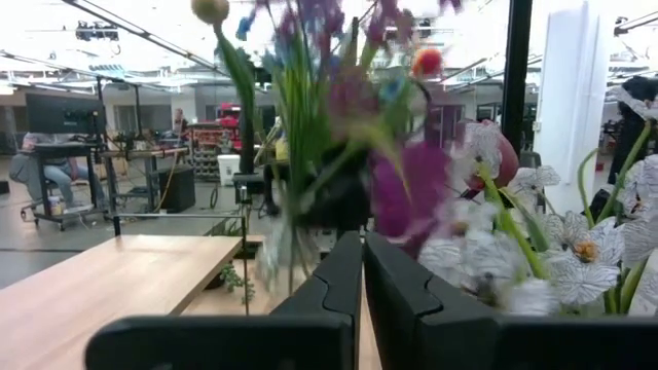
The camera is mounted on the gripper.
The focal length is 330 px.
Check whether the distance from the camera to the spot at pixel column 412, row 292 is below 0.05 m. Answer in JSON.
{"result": false}
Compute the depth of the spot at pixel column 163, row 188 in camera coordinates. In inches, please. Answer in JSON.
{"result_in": 143.6}
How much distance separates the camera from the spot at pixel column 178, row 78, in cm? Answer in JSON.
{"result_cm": 423.3}
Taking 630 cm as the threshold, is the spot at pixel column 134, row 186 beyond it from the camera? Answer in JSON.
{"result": false}
